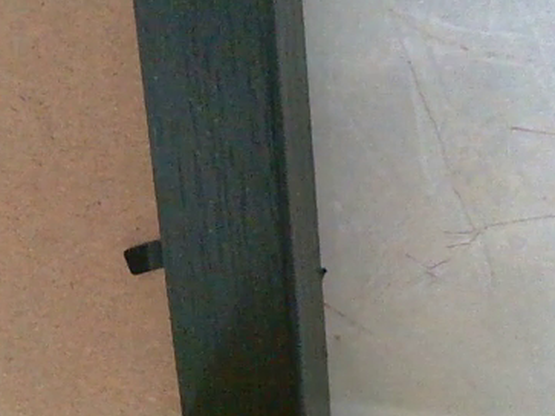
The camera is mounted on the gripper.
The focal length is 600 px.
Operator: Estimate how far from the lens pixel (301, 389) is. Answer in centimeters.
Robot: ~8.1 centimeters
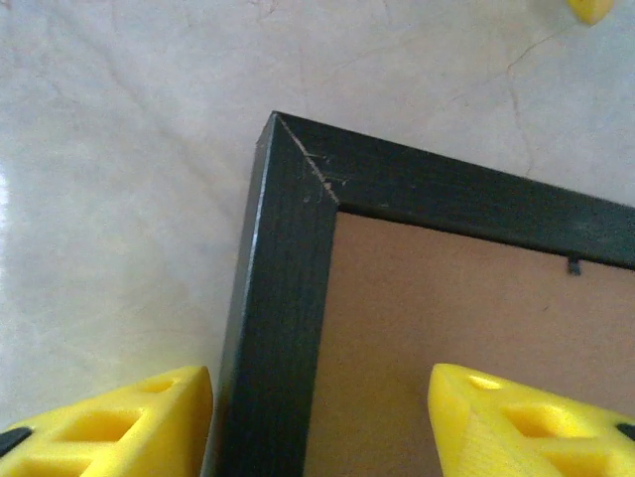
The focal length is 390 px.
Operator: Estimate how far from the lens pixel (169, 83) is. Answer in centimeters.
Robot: ~10.6 centimeters
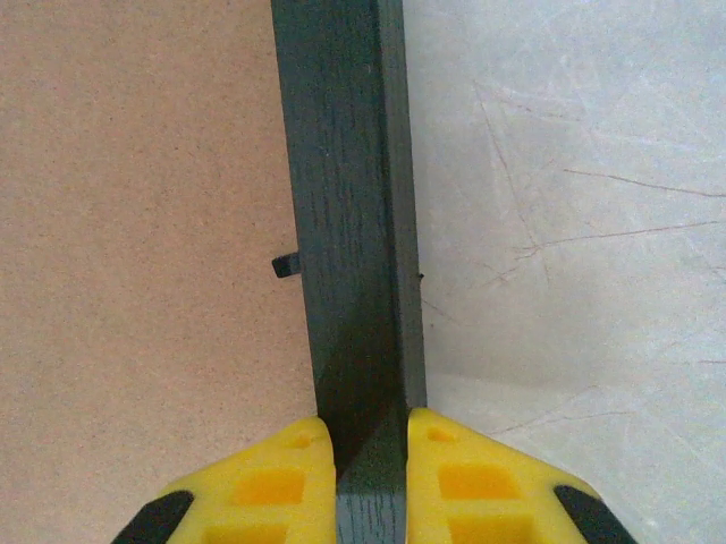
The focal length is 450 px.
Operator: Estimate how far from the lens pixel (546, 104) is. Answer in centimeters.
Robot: ~8.9 centimeters
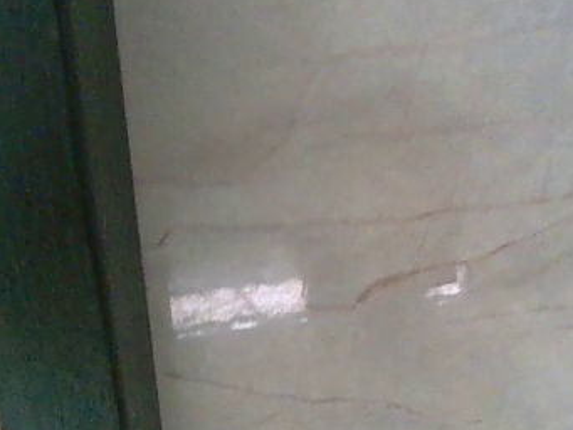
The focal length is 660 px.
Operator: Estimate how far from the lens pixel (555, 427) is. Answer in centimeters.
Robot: ~12.9 centimeters
